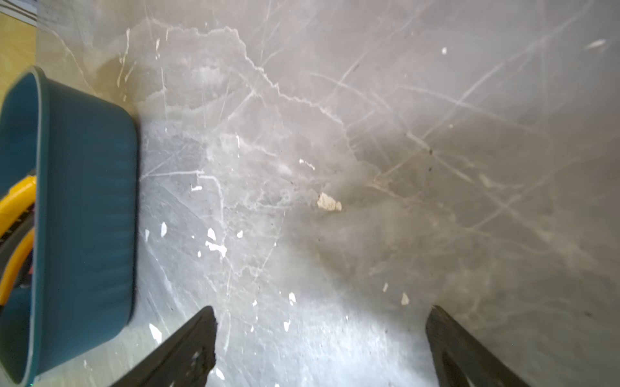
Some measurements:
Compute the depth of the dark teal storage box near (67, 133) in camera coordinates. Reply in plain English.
The dark teal storage box sits about 7.0 inches away.
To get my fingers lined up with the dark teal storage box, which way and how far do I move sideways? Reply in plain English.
Approximately 8.0 inches left.
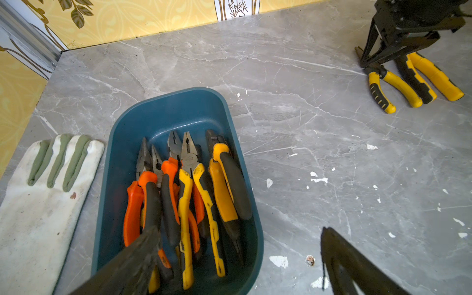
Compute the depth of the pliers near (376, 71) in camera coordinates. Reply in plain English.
The pliers near (376, 71) sit about 11.9 inches away.
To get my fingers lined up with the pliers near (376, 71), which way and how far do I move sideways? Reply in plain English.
Approximately 10.0 inches right.
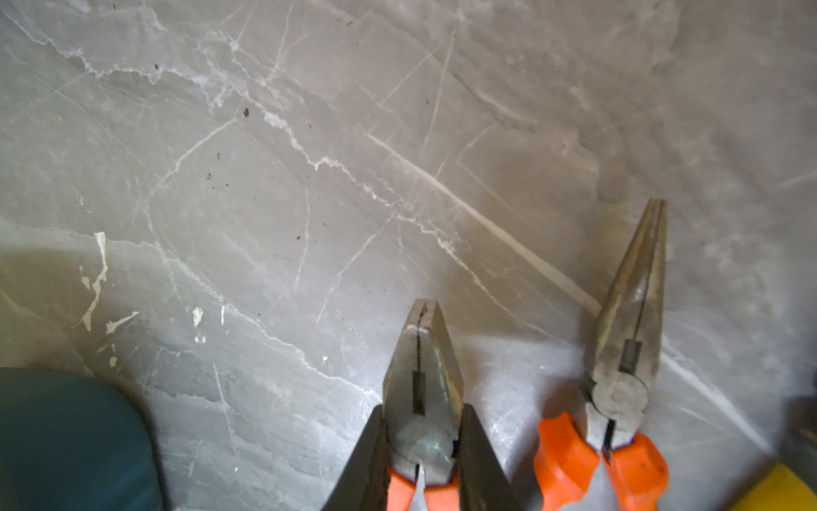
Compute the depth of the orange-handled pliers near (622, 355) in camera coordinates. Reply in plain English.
The orange-handled pliers near (622, 355) sit about 3.8 inches away.
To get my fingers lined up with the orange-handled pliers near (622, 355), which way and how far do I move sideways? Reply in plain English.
Approximately 2.7 inches right.
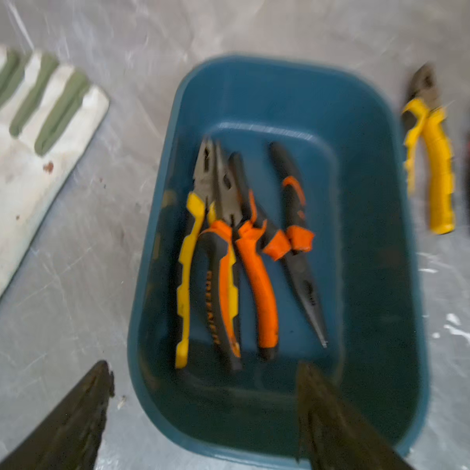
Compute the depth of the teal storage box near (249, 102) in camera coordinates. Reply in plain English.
The teal storage box sits about 9.1 inches away.
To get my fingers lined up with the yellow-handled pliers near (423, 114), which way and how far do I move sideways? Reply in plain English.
Approximately 8.6 inches right.
